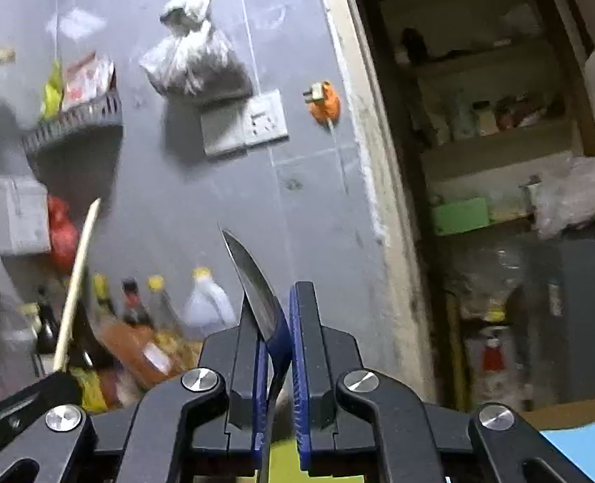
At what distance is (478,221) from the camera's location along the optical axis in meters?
1.720

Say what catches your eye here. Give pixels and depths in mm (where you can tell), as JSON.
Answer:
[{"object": "chopstick", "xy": [78, 274]}, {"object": "open doorway", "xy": [492, 131], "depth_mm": 1789}, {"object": "metal spoon", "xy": [251, 274]}]

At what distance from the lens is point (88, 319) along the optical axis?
0.758m

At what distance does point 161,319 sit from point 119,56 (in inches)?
23.88

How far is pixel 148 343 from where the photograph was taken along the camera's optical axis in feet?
2.555

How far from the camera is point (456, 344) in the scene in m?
1.655

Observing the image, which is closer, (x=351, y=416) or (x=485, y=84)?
(x=351, y=416)

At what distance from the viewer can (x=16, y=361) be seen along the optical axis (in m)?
0.788

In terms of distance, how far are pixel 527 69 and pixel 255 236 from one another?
1.638m

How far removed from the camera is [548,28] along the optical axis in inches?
61.39

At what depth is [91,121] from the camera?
80.4cm

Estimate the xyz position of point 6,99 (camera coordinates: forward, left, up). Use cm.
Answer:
(83.3, 69.1, 31.5)

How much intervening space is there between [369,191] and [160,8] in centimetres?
61.5

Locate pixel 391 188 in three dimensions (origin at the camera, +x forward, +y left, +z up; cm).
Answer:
(73.2, -16.1, 8.8)

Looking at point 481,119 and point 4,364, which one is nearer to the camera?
point 4,364

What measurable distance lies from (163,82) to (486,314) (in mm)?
1616

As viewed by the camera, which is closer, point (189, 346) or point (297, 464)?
point (297, 464)

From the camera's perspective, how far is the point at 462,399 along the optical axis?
1.636 meters
